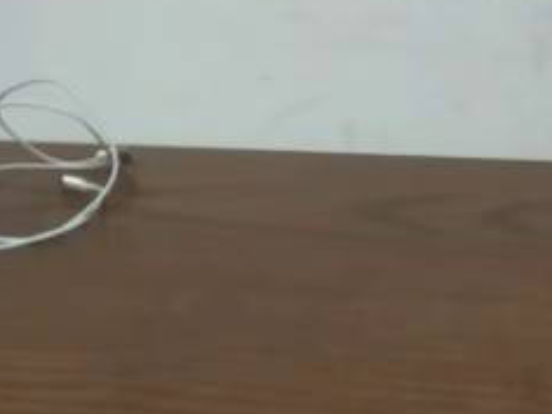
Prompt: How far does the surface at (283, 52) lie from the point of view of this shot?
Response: About 59.9 cm.

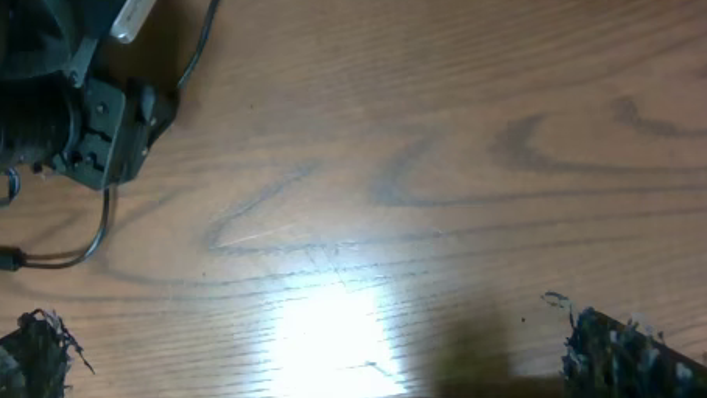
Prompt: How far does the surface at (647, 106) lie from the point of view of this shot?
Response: About 35.2 cm.

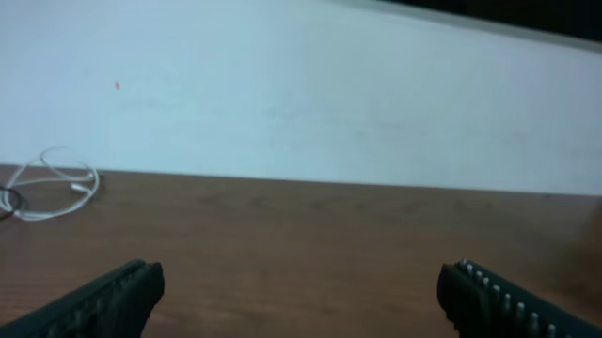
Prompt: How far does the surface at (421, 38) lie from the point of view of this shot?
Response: About 59.5 cm.

